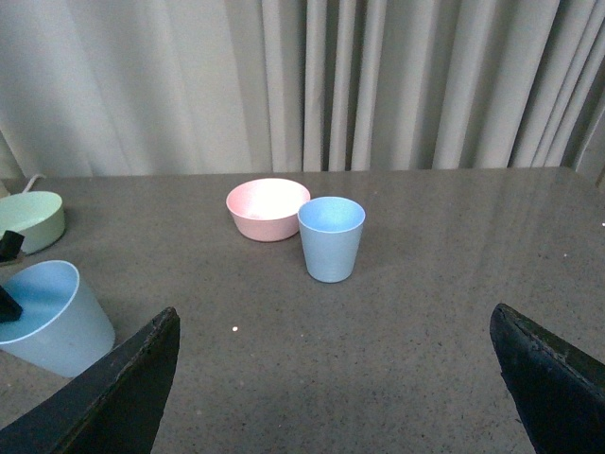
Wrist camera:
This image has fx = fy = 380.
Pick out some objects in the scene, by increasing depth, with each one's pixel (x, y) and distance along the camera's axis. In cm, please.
light green bowl: [37, 216], 58.1 cm
pink bowl: [266, 210], 59.6 cm

